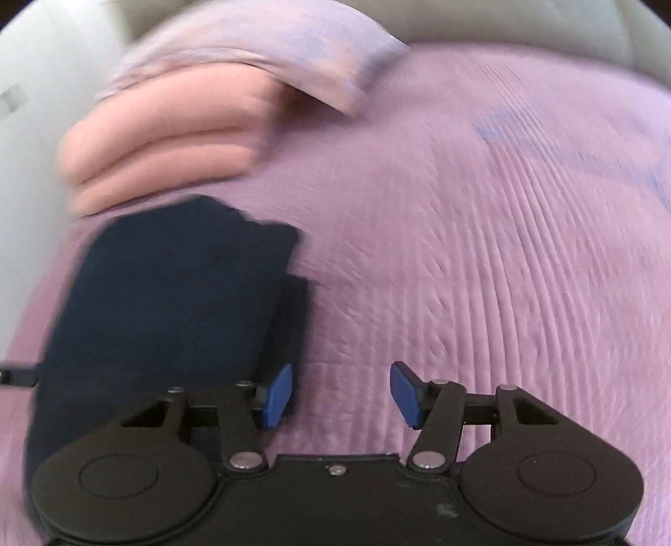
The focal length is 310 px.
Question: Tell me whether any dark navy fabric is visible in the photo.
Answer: Yes, a piece of dark navy fabric is lying on the left side.

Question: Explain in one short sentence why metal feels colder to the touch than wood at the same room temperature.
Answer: Metal conducts heat away from your skin faster than wood does.

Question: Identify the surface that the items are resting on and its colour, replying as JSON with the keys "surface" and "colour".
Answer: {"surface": "bed with a quilted cover", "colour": "pinkish purple"}

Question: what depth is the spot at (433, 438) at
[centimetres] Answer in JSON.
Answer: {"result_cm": 6.3}

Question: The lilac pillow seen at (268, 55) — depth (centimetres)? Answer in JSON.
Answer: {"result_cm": 33.8}

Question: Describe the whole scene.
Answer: A black gripper with blue-tipped fingers reaches over a bed with a pinkish-purple ribbed cover. Dark navy fabric lies on the left, and behind it a patterned pillow rests on a folded salmon-pink bundle. A pale padded headboard or backrest runs along the top.

